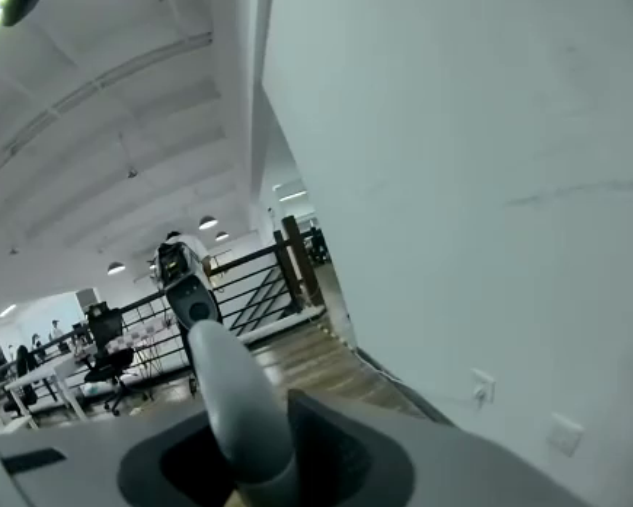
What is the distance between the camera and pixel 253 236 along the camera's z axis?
755.7 cm

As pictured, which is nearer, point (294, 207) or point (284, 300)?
point (284, 300)

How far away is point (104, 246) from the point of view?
166.20 inches

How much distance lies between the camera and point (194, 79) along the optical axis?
2203mm

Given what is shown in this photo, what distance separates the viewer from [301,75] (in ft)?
2.843

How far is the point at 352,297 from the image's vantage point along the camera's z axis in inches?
51.38

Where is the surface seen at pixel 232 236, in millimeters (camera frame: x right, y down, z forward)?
(-2930, -631, 7313)

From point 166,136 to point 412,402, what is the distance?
14.112 ft

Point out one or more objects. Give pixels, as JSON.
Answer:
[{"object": "narrow grey handle", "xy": [236, 414]}]

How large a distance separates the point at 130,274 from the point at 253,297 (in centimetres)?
552.8

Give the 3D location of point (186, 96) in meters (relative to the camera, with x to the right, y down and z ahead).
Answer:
(-1.660, -2.229, 2.387)

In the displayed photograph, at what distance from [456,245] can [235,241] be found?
7.595 metres

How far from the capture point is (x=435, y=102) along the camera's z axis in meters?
0.439

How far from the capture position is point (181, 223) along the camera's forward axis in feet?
19.429

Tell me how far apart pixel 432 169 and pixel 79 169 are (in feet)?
14.054

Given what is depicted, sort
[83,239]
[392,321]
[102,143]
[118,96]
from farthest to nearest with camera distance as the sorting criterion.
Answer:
[83,239]
[102,143]
[118,96]
[392,321]

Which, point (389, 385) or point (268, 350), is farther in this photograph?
point (268, 350)

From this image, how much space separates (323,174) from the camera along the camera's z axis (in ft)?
3.620
